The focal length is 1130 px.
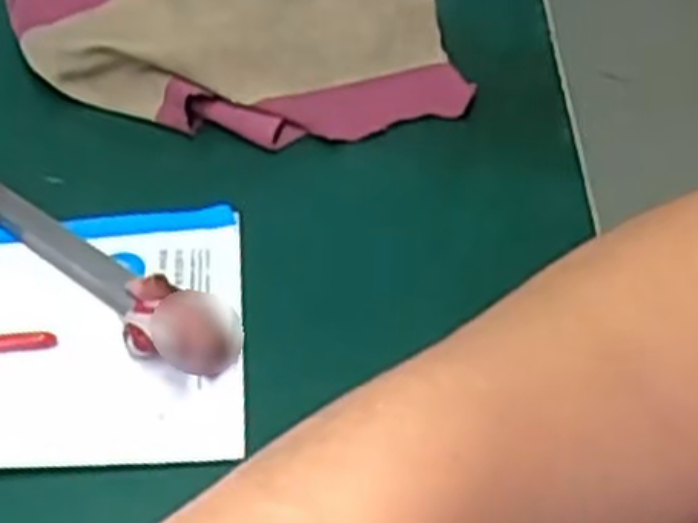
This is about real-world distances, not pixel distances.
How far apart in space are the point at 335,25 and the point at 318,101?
3.9 cm

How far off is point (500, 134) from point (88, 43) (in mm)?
160

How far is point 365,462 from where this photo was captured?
23.0 centimetres

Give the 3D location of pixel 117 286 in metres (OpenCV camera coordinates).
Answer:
(-0.073, 0.008, 0.353)

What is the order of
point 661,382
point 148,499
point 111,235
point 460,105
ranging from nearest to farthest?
point 661,382 → point 148,499 → point 111,235 → point 460,105

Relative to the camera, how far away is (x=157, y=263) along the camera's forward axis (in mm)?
379

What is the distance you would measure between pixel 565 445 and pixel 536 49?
0.243 meters

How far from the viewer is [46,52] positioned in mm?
433

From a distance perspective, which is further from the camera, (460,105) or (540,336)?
(460,105)

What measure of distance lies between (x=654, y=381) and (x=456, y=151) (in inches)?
6.48

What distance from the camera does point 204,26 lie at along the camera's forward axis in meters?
0.420

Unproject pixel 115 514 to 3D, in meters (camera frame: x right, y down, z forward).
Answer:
(-0.064, 0.069, 0.308)

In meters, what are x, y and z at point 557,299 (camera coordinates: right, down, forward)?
(0.052, 0.009, 0.288)

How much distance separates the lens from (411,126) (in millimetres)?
421

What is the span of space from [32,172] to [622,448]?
26.3 cm

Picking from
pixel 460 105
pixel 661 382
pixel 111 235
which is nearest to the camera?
pixel 661 382

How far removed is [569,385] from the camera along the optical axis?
0.260 meters

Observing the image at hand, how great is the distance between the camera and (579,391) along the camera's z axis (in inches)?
10.21

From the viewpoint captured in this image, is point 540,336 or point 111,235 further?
point 111,235

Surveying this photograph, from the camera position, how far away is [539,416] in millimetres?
250

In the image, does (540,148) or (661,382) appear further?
(540,148)

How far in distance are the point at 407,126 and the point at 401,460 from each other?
0.692 feet

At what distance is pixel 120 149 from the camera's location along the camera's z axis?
1.413 feet
